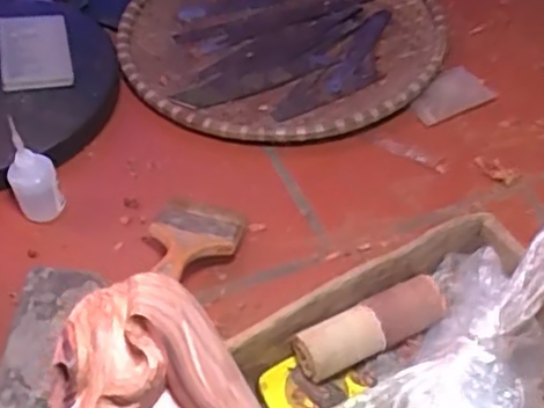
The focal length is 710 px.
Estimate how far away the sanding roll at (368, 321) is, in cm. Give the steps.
Opposite edges: (298, 363), (441, 292)
True size ≈ 9.6 cm
Size in pixels = √((441 − 298)² + (363 − 292)²) = 160 px
Distance = focal length × true size / size in pixels = 710 × 9.6 / 160 = 42.6 cm
